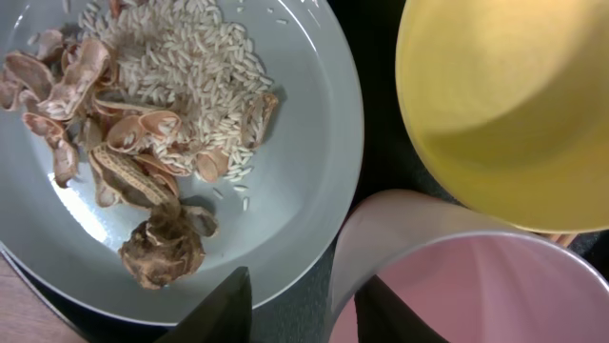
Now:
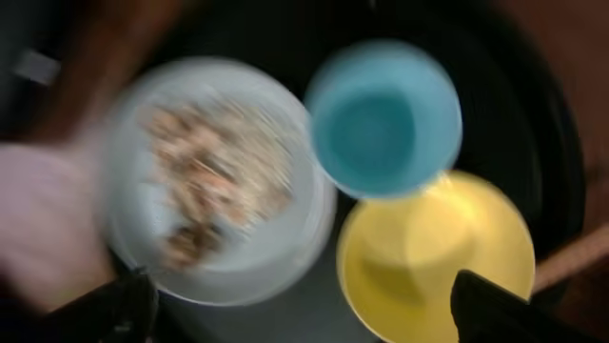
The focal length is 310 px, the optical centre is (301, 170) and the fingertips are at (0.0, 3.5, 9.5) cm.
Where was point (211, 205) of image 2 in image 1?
[166, 167]
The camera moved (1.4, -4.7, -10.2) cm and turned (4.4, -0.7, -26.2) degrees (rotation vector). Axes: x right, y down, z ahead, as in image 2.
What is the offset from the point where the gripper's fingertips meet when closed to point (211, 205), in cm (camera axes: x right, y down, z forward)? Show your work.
Match in image 1: (166, 167)
Lens distortion: small
Corrected for the turn = (166, 167) rotated by (-4.4, 0.7, 26.2) degrees = (181, 132)
Disparity in y = 132 - 205 = -73 px
Pixels from centre = 132 - 170 = -38 px
Depth = (focal length * move down - pixels from centre * move ahead) / disparity = (310 * (-4.7) - (-38) * (-10.2)) / (-73) = (-1457 - 387.6) / (-73) = -1844.6 / (-73) = 25.3 cm
Right of the camera = (x - centre x) * depth / focal length = (211 - 301) * 25.3 / 310 = -7.3 cm
Down from the camera = (y - centre y) * depth / focal length = (205 - 170) * 25.3 / 310 = 2.9 cm
Offset = (right, down, depth) - fingertips = (-7.3, 2.9, 25.3) - (0.0, 3.5, 9.5) = (-7.3, -0.6, 15.8) cm
Would closing now pinch that exact spot? no
